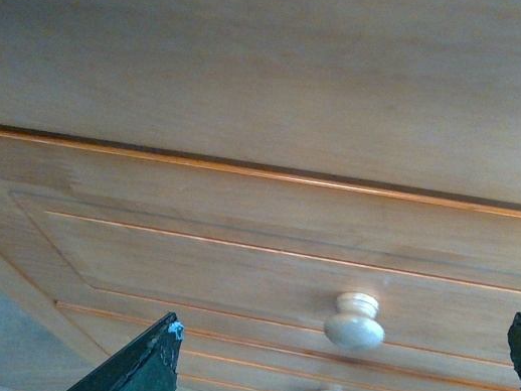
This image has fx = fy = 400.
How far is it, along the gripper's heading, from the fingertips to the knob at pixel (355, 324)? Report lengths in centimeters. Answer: About 4.4 cm, forward only.
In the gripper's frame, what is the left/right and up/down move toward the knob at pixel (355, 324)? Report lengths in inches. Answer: Shift 0.5 in right and 1.6 in down.
